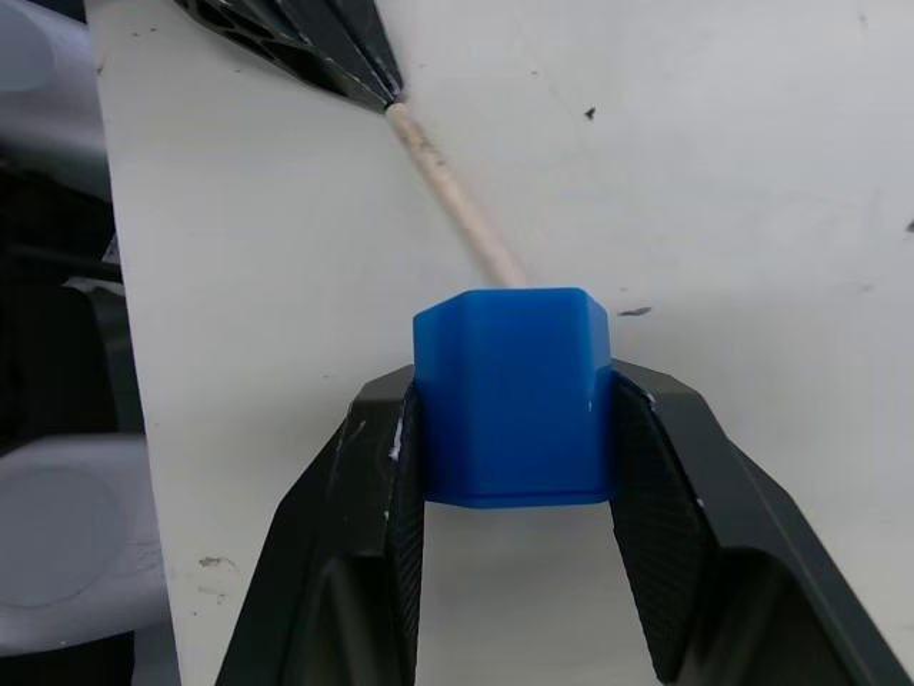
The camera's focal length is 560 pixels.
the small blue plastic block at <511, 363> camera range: 3.1 inches
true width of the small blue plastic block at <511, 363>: 1.1 inches
